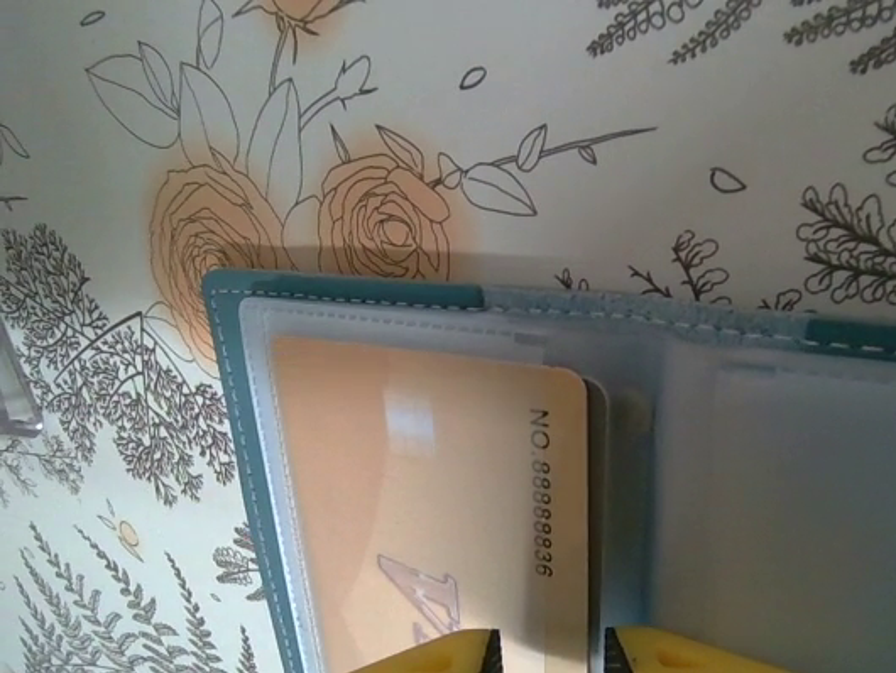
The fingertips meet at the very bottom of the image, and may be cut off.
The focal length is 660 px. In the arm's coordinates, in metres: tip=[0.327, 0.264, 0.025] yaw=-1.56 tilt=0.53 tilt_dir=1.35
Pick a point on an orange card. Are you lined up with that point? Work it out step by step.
Orange card: pixel (425, 525)
Where the gripper would land: (560, 649)
Error right in the image ~ -0.023 m
Error up in the image ~ 0.015 m
Image right, in the arm's axes = (cos(yaw), sin(yaw)) = (cos(-1.56), sin(-1.56)) = (0.011, -1.000)
Image up, in the arm's axes = (-sin(yaw), cos(yaw)) = (1.000, 0.011)
Move = error right * image right + error up * image up = -0.023 * (0.011, -1.000) + 0.015 * (1.000, 0.011) = (0.015, 0.023) m
New position = tip + move = (0.327, 0.264) + (0.015, 0.023) = (0.342, 0.287) m
Distance to move = sqrt(0.015**2 + 0.023**2) = 0.027 m
Lined up (within 0.02 m)? 0.027 >= 0.02, so no
